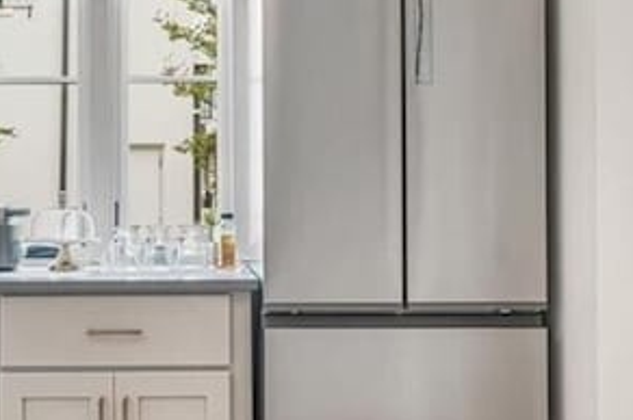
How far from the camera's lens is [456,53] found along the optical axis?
8.26 feet

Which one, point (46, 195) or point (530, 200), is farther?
point (46, 195)

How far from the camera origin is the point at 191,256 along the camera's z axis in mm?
3075

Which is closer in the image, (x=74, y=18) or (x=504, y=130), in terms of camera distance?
(x=504, y=130)

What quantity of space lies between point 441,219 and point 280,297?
45 cm

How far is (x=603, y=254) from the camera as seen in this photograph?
2331 millimetres

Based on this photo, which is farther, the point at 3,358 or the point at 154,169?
the point at 154,169

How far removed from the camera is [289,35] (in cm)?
248

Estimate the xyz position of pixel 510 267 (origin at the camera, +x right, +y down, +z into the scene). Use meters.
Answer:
(0.48, 0.14, 2.52)

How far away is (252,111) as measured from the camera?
3098 mm

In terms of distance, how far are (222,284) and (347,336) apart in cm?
35

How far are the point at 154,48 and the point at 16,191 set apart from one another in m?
0.67

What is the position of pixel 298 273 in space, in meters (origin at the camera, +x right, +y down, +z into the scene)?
(-0.05, 0.16, 2.47)

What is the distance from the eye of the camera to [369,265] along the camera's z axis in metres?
2.48

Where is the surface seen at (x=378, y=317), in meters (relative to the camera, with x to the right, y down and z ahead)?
(0.15, 0.27, 2.50)

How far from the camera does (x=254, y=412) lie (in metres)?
2.59

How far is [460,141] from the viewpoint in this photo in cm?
251

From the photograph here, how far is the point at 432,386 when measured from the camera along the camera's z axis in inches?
98.6

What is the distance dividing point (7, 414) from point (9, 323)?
24 centimetres

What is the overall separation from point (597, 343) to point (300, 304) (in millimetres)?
695

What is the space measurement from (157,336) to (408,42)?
0.99 metres
